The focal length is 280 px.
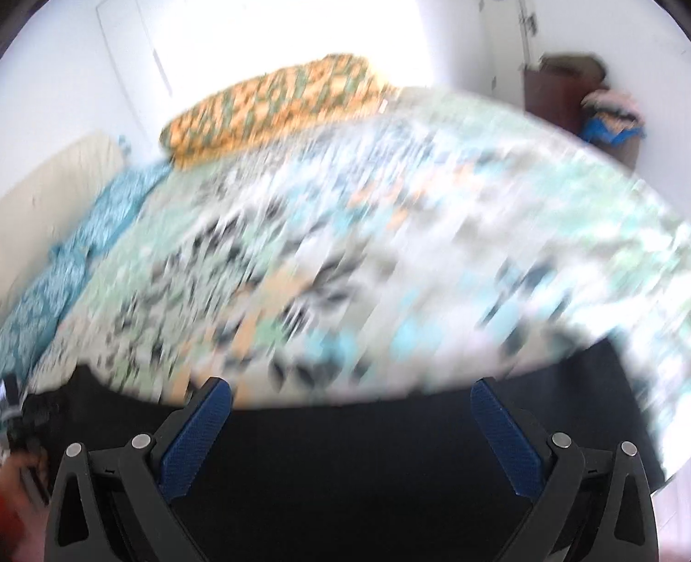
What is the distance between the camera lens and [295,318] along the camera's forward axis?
11.47 inches

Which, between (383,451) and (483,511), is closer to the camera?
(483,511)

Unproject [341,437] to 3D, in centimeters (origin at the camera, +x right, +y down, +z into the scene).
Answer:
(-0.3, 11.0, 17.8)

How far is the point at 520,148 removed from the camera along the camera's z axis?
0.451 m

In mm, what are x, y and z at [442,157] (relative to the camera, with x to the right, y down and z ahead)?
(184, -238, 482)

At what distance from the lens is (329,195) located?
1.560 feet

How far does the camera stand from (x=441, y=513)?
0.121 metres

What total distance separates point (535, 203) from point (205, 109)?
111.7 cm

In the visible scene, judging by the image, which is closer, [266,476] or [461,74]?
[266,476]

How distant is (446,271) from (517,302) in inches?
3.20

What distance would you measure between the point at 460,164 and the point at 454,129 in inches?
8.60

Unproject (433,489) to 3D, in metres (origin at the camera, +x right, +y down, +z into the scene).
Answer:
(0.054, 0.128, 0.134)

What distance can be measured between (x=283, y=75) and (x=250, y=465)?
1122mm

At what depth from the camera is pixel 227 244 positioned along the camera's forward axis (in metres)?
0.463

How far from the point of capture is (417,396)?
0.626 ft

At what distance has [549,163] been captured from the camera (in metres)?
0.393

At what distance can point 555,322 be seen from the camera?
199 mm

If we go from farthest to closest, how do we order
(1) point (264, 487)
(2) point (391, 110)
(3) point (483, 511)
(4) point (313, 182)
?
(2) point (391, 110) > (4) point (313, 182) > (1) point (264, 487) > (3) point (483, 511)

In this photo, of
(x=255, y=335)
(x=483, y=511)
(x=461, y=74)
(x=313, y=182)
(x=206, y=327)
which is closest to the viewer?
(x=483, y=511)

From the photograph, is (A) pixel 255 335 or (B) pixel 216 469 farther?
(A) pixel 255 335

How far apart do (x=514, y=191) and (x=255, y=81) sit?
3.219 feet

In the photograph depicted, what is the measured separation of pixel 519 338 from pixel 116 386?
0.489 meters

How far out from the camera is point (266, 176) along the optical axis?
25.36 inches
